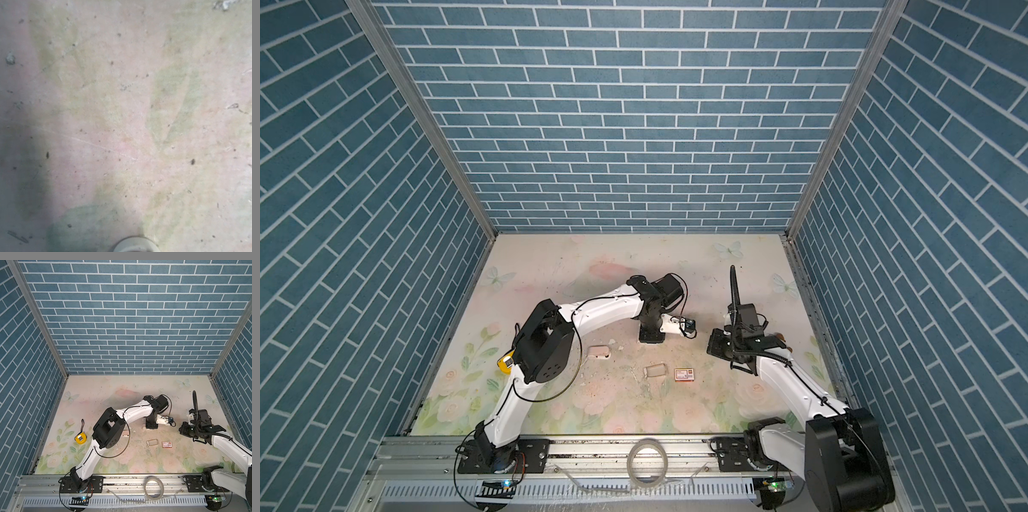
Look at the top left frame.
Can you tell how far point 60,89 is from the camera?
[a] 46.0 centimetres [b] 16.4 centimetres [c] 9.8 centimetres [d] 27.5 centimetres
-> c
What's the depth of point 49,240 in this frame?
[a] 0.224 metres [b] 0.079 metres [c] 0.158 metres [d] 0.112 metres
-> d
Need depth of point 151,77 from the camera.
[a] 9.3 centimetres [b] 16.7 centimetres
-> a
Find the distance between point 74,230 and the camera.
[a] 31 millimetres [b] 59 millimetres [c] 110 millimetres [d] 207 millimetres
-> c
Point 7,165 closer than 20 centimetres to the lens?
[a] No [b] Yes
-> b
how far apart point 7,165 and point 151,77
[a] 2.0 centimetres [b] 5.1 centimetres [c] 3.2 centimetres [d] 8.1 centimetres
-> d
